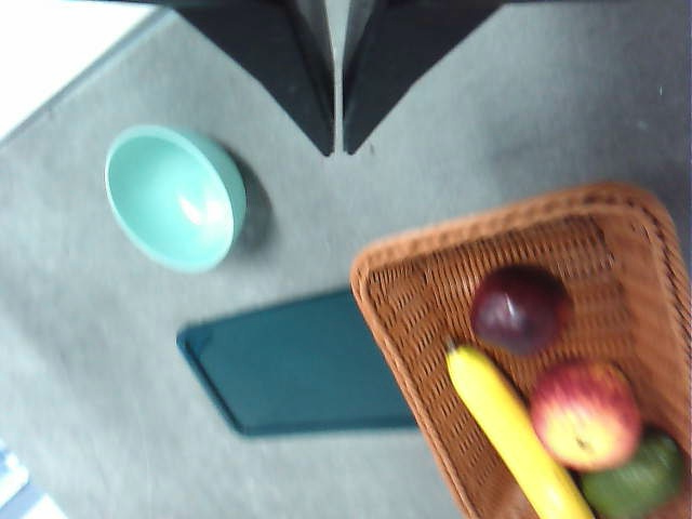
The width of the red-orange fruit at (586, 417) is 0.07 meters.
